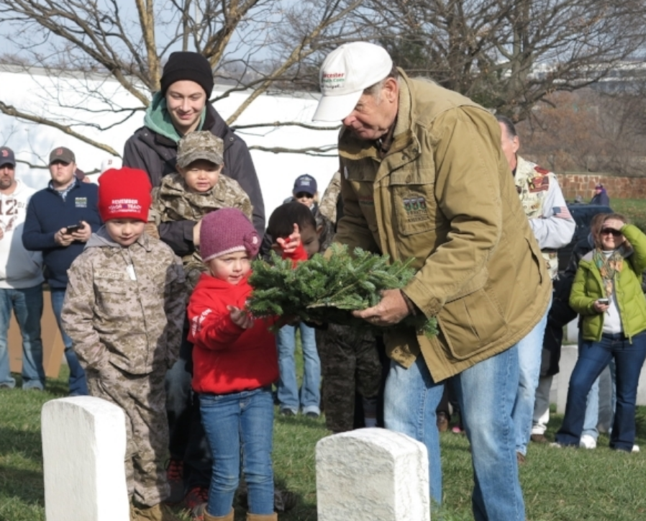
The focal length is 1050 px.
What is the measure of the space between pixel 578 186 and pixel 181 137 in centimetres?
4072

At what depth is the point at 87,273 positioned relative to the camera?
5516 mm

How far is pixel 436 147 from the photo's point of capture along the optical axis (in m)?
4.27

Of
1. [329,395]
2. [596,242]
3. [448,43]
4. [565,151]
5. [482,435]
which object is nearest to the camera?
[482,435]

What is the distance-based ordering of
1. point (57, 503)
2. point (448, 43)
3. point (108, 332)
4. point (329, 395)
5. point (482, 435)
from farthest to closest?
point (448, 43) → point (329, 395) → point (108, 332) → point (482, 435) → point (57, 503)

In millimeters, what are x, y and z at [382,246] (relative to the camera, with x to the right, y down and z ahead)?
(260, -61, 4598)

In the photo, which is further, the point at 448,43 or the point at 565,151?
the point at 565,151

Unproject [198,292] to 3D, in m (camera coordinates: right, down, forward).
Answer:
(-0.61, 0.16, 5.11)

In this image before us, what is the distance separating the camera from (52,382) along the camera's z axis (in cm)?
1288

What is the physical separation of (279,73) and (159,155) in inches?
281

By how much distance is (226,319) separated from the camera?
484cm

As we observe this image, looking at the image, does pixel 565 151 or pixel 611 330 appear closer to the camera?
pixel 611 330

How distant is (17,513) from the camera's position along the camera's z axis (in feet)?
17.9

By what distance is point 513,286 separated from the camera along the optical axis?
4.49 metres

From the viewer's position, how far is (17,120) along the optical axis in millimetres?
17391

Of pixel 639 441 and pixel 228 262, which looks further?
pixel 639 441

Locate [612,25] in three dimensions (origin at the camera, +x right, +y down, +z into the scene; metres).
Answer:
(4.47, -3.62, 16.19)

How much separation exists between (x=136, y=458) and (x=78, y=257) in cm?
111

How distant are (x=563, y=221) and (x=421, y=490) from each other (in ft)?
16.2

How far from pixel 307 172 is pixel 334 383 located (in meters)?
17.3

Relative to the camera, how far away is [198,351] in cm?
514

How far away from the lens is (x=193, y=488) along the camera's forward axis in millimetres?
5848

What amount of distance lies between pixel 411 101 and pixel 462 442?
15.0 ft
